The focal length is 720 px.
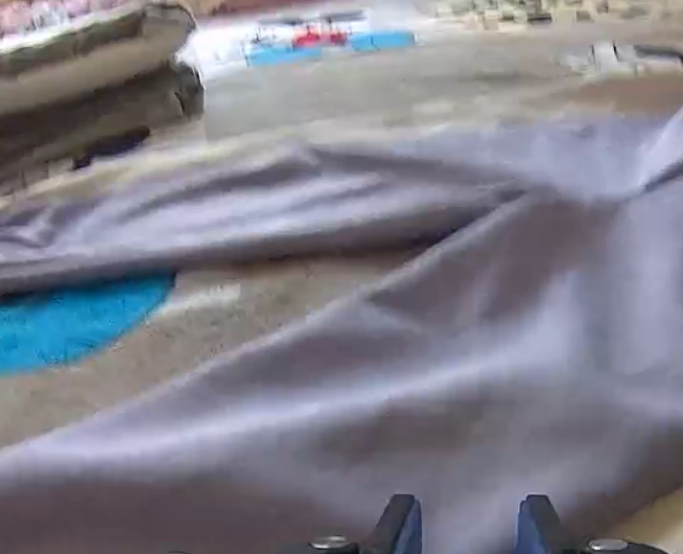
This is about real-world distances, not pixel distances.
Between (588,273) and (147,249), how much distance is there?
19.3 centimetres

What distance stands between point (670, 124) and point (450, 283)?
20.3 centimetres

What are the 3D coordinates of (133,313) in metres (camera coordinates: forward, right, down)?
(0.287, -0.086, 0.014)

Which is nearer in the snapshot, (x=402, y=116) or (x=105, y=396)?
(x=105, y=396)

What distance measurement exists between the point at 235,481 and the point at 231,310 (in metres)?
0.105

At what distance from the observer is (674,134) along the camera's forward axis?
13.73 inches

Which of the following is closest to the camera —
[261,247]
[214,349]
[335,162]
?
[214,349]

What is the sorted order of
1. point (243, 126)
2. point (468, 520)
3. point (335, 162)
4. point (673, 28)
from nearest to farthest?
1. point (468, 520)
2. point (335, 162)
3. point (243, 126)
4. point (673, 28)

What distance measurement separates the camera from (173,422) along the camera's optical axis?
8.31 inches

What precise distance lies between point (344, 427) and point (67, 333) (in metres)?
0.145

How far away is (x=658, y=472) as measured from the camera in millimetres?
172

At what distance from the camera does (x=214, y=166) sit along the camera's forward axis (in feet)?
1.355

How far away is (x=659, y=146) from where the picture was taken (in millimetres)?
352

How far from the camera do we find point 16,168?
515mm

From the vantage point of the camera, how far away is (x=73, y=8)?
47.50 inches

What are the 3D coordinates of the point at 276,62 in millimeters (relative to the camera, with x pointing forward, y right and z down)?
(713, -71, -220)

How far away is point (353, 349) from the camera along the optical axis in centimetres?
23.3

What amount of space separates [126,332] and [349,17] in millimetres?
771

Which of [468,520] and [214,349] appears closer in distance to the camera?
[468,520]

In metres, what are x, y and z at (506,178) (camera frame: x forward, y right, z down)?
(0.339, 0.079, -0.048)

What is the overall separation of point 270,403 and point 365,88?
40.0cm

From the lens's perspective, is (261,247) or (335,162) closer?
(261,247)

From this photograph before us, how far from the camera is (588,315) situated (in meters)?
0.234
